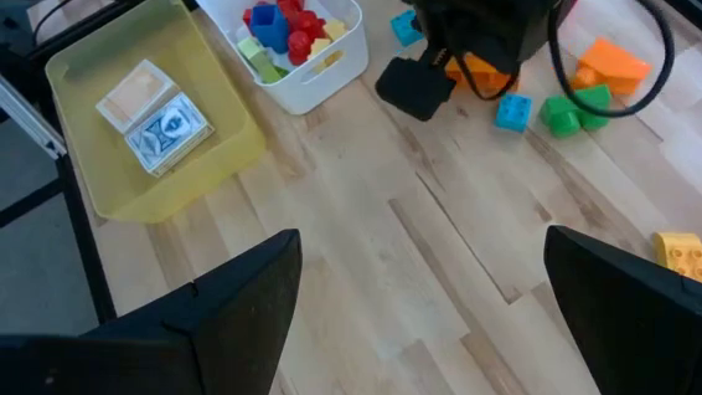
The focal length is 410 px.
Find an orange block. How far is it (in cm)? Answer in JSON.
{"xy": [610, 67], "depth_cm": 41.9}
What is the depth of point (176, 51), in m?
0.554
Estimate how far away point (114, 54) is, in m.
0.543
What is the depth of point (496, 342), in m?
0.376
